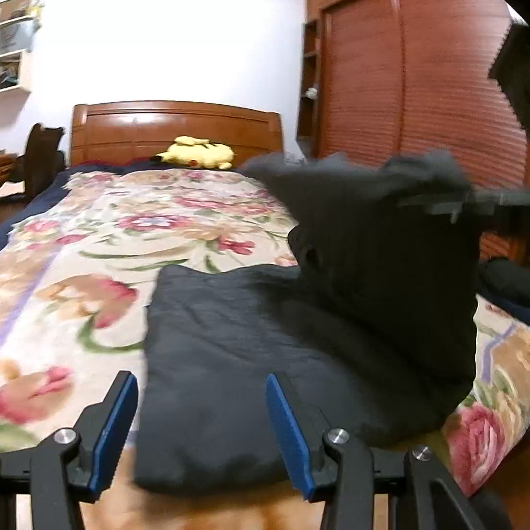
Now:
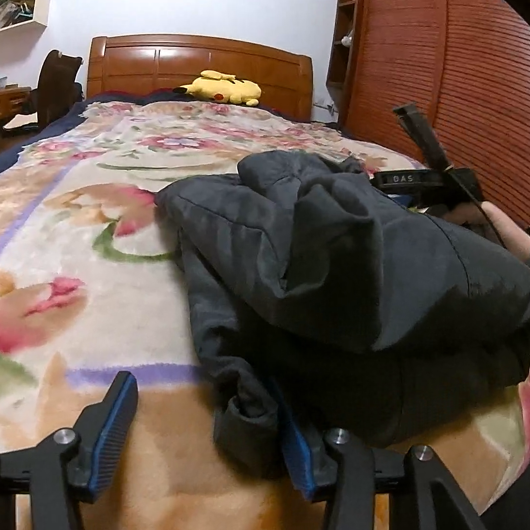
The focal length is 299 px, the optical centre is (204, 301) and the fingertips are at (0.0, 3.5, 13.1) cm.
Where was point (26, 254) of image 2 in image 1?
[25, 345]
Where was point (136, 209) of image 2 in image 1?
[111, 302]
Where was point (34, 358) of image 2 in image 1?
[40, 428]
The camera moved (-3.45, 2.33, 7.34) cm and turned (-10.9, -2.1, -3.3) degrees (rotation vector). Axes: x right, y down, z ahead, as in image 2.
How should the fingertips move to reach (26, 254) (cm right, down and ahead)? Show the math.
Match in image 1: (25, 345)
Lens distortion: too large to triangulate
Depth by eye ≈ 23.6 cm
Right of the camera ≈ -16.4 cm
Down from the camera ≈ -4.4 cm
From the fingertips = (right, down, depth) - fingertips = (-16.4, -4.4, 23.6) - (0.0, 3.5, 13.1) = (-16.4, -7.9, 10.5) cm
If I closed now, would that point be between the fingertips? no
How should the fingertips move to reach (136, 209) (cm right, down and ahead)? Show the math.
Match in image 1: (111, 302)
Lens distortion: too large to triangulate
Depth by eye ≈ 32.5 cm
Right of the camera ≈ -7.9 cm
Down from the camera ≈ -10.6 cm
From the fingertips = (right, down, depth) - fingertips = (-7.9, -10.6, 32.5) - (0.0, 3.5, 13.1) = (-7.9, -14.1, 19.4) cm
If I closed now, would that point be between the fingertips? no
